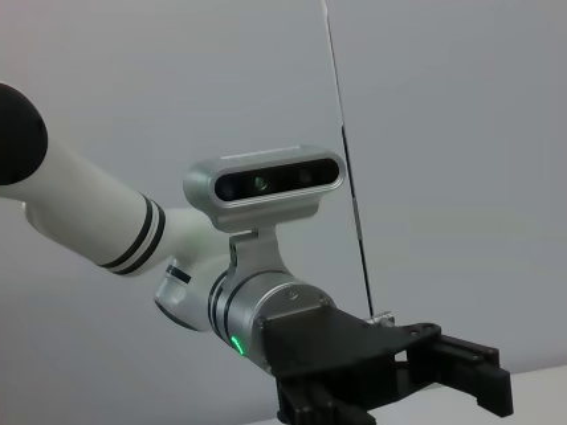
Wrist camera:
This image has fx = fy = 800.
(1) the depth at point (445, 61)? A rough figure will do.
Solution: approx. 83 centimetres
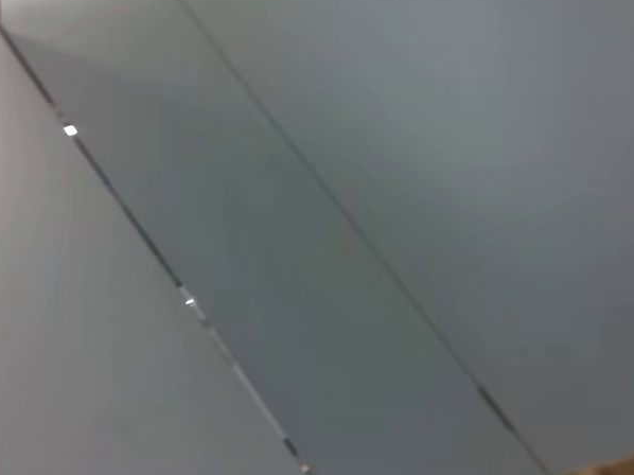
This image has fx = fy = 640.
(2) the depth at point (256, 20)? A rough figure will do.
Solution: approx. 59 centimetres
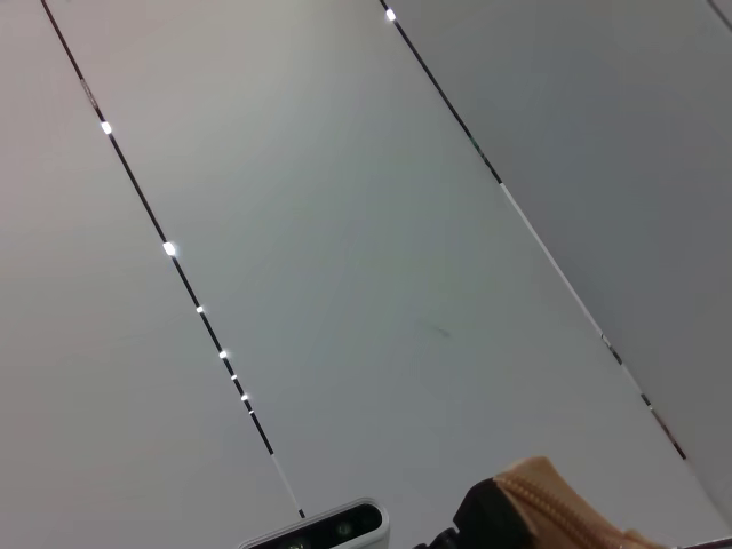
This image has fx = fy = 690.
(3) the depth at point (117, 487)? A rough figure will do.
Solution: approx. 73 centimetres
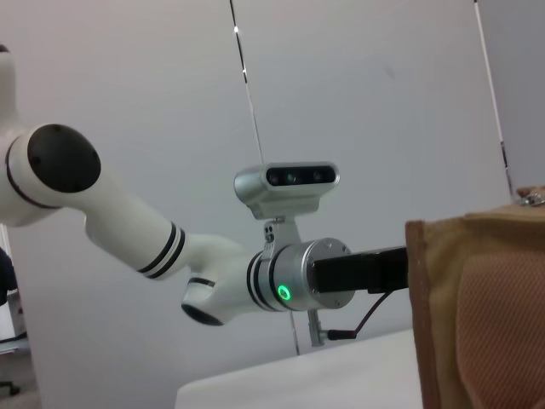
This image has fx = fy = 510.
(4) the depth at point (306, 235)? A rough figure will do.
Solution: approx. 83 centimetres
